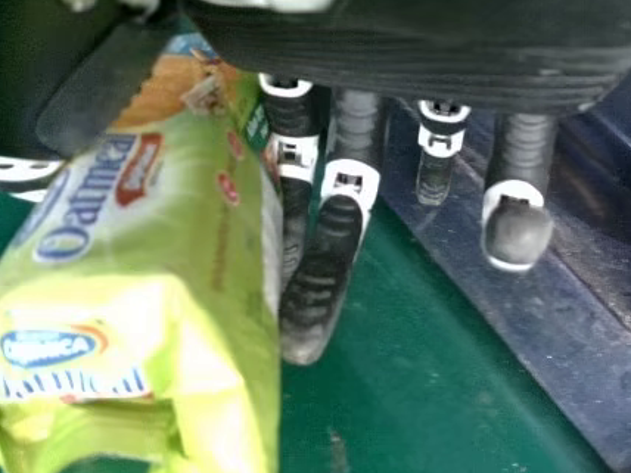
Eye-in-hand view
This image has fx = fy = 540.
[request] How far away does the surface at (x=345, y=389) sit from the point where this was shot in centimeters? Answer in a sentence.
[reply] The surface at (x=345, y=389) sits about 15.9 centimeters away.
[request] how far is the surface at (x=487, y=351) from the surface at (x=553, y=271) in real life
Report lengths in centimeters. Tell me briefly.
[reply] Around 4.7 centimeters, point to point.
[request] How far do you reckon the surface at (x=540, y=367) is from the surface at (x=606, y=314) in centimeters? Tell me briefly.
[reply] Close to 3.4 centimeters.
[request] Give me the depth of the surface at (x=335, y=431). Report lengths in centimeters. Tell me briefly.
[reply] About 14.5 centimeters.
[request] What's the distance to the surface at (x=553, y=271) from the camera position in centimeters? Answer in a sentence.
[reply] I'd estimate 18.2 centimeters.
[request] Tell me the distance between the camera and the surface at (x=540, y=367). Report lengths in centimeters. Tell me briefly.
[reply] Roughly 18.9 centimeters from the viewpoint.
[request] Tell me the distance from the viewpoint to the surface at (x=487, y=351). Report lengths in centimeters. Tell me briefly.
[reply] 21.1 centimeters, roughly.
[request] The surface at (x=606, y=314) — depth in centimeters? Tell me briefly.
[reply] 17.1 centimeters.
